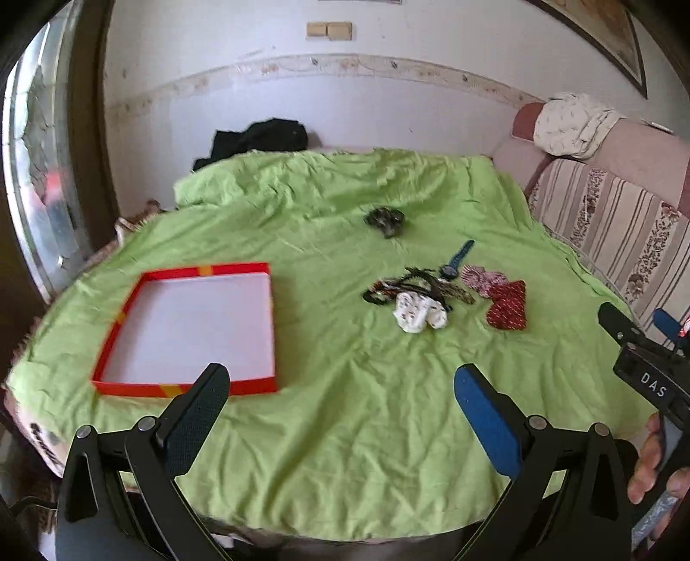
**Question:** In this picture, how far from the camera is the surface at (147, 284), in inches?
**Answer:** 17.5 inches

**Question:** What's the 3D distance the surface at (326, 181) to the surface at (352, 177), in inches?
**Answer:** 2.9 inches

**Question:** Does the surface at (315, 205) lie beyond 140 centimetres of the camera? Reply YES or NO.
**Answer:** NO

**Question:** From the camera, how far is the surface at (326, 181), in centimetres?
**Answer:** 70.5 centimetres

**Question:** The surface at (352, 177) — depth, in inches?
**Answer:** 27.5 inches

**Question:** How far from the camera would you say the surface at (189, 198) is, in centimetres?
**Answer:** 72.0 centimetres

